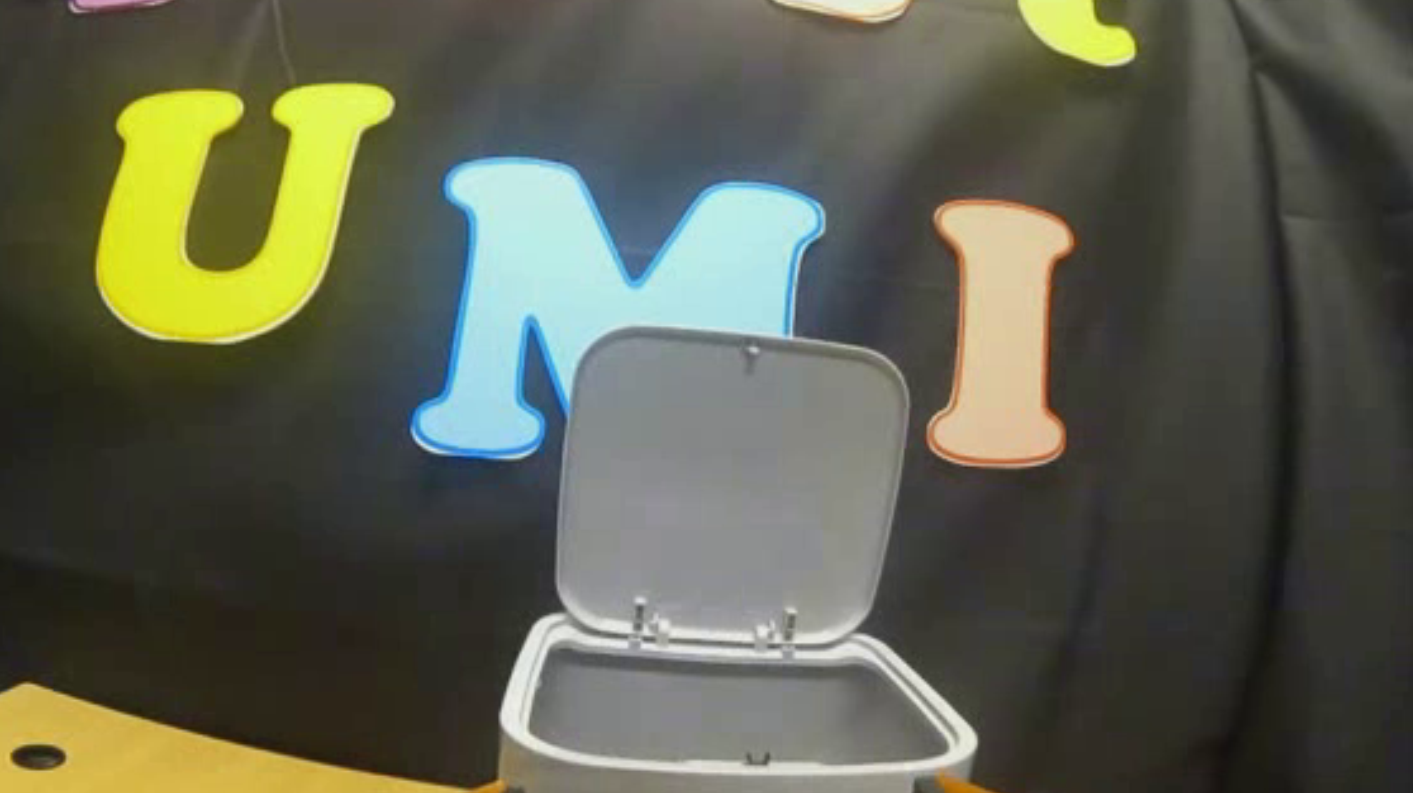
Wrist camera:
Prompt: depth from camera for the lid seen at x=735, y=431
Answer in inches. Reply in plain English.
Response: The camera is separated from the lid seen at x=735, y=431 by 17.5 inches.

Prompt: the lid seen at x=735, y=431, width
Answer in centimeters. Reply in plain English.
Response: The span of the lid seen at x=735, y=431 from edge to edge is 19.0 centimeters.

